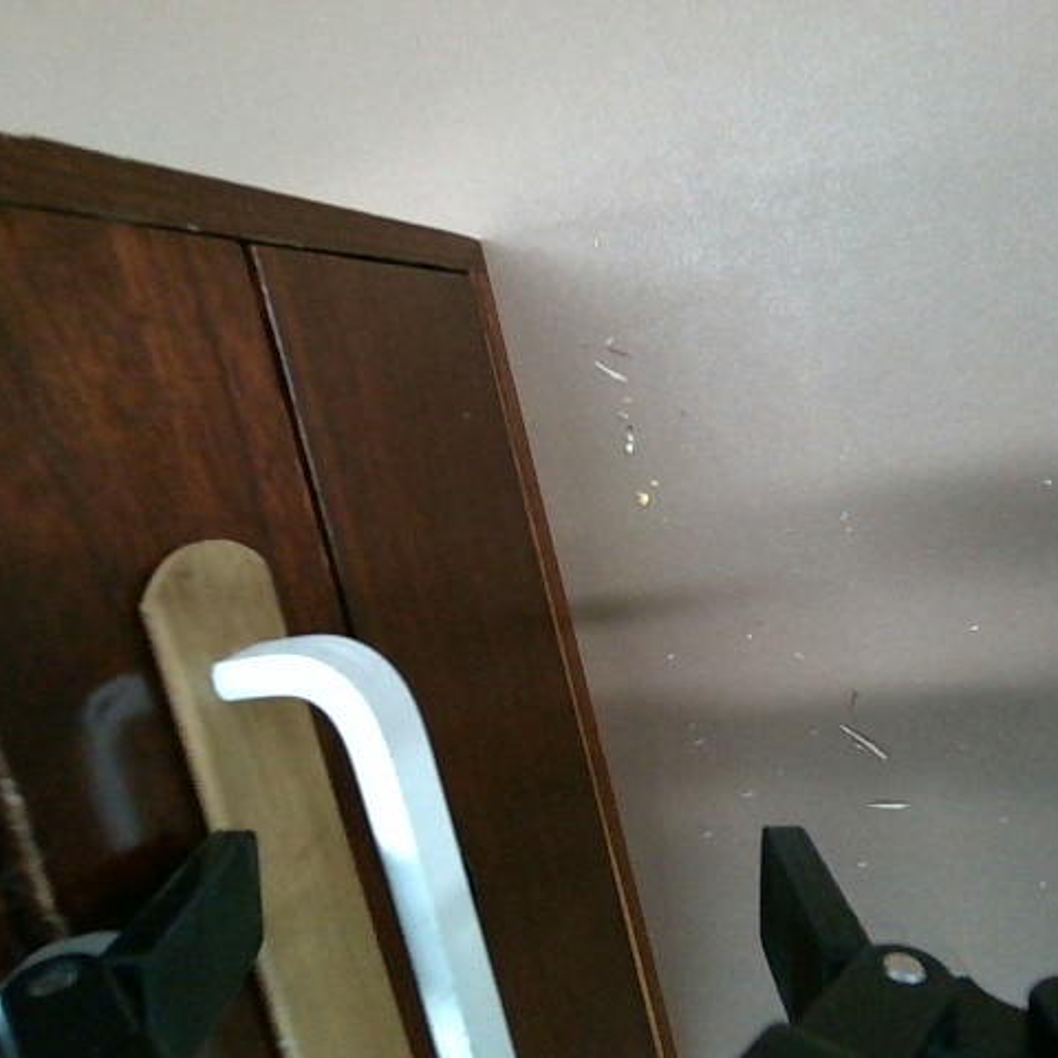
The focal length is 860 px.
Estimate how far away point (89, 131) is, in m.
0.329
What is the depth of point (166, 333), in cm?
15.4
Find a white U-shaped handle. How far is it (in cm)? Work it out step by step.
Location: (382, 816)
Edge pixels: (281, 640), (502, 1002)
Span in the image = √((502 − 281)² + (1002 − 640)²) = 424 px
Physical span ≈ 7.7 cm
Distance from the camera = focal length × physical span ÷ span in the image = 860 × 7.7 ÷ 424 = 15.6 cm
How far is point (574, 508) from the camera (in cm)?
28.8
